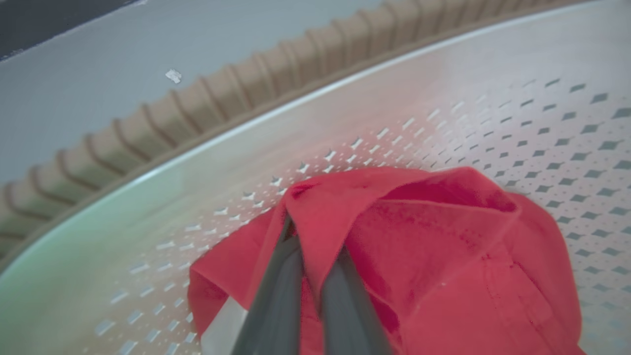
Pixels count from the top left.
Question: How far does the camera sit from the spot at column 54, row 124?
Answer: About 22 centimetres

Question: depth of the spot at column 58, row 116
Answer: About 22 centimetres

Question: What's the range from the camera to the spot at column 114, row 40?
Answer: About 24 centimetres

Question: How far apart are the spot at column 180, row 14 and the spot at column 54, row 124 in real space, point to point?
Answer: About 16 centimetres

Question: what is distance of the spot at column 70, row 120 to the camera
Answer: About 22 centimetres

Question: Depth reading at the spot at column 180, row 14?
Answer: About 25 centimetres

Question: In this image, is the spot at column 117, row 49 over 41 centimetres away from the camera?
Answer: Nope

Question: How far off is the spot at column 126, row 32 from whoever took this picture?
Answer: About 24 centimetres

